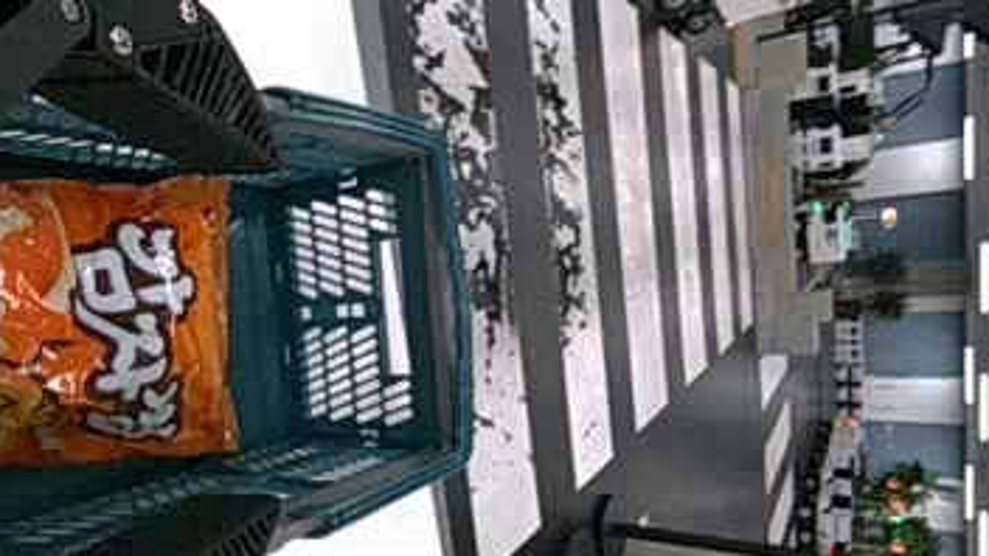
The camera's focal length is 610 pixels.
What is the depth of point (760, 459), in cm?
621.0
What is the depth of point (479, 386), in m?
1.976
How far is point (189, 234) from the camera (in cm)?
32.1
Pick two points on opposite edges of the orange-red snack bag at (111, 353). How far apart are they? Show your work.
Actual size ≈ 13.9 cm
Opposite edges: (105, 187), (115, 459)
Size in pixels = √((115 − 105)² + (459 − 187)²) = 272 px
